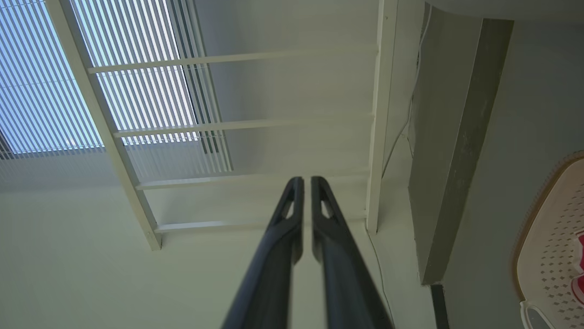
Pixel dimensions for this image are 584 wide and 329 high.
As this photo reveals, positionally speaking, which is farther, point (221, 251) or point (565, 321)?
point (221, 251)

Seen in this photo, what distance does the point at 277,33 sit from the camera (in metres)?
0.91

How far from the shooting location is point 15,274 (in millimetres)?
1059

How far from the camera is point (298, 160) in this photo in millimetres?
1105

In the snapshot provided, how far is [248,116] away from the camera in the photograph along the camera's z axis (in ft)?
3.46

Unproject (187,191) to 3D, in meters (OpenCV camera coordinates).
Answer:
(-0.432, 0.111, 1.100)

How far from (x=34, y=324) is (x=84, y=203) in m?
0.49

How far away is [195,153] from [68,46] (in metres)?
0.51

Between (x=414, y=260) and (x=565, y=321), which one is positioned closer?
(x=565, y=321)

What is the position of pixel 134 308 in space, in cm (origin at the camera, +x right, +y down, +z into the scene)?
(-59.6, 54.5, 98.8)

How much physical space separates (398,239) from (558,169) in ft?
2.39

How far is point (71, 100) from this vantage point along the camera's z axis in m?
1.04

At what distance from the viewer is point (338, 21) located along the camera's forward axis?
0.89 meters

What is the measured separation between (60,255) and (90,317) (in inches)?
11.87

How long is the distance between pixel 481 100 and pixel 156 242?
118.6 cm

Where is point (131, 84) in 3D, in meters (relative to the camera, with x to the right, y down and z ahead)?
(-0.501, -0.252, 0.819)

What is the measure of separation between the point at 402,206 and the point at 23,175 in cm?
170.5

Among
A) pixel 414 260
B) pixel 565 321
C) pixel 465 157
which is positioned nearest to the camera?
pixel 565 321

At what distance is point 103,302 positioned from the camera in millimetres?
1003

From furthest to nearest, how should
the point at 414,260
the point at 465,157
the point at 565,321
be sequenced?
the point at 414,260 > the point at 465,157 > the point at 565,321

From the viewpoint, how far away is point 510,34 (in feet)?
1.79

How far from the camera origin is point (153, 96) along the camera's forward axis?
843 millimetres

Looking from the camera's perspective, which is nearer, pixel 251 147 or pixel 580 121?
pixel 580 121
